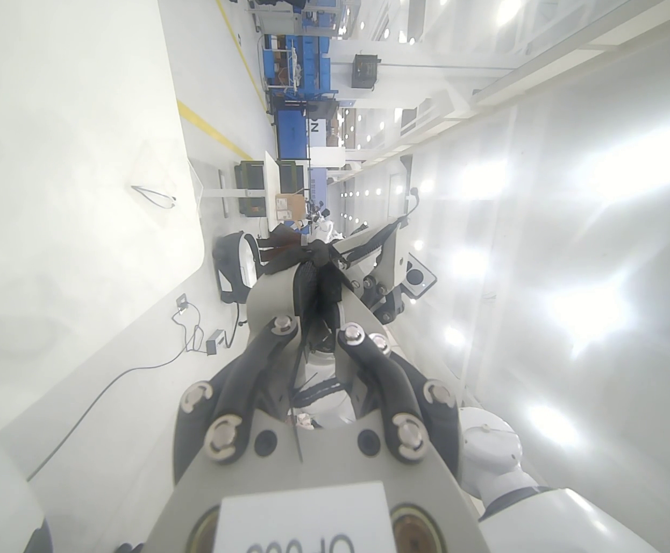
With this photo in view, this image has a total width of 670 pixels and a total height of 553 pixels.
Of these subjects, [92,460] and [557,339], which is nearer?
[92,460]

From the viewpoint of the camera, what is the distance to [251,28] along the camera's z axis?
3.828 m

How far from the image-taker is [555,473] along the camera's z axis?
3.941 meters

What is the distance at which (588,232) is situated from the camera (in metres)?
3.364

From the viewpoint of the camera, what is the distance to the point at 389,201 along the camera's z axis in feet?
23.005

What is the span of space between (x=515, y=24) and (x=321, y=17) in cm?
323.7

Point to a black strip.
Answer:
[299, 398]

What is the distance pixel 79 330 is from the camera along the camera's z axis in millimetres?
219

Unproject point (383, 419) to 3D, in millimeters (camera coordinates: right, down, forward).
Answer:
(13, 40, 69)

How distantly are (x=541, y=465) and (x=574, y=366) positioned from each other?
1.843m

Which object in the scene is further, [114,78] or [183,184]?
[183,184]

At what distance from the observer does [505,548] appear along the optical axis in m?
0.301

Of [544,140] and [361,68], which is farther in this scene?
[361,68]

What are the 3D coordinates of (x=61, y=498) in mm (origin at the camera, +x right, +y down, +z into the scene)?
(-951, 769, 798)

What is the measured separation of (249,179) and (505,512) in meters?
3.268

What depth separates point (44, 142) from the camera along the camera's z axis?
19.2 cm

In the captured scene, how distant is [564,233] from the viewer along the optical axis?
358.9 centimetres

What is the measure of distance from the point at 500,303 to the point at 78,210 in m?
5.425
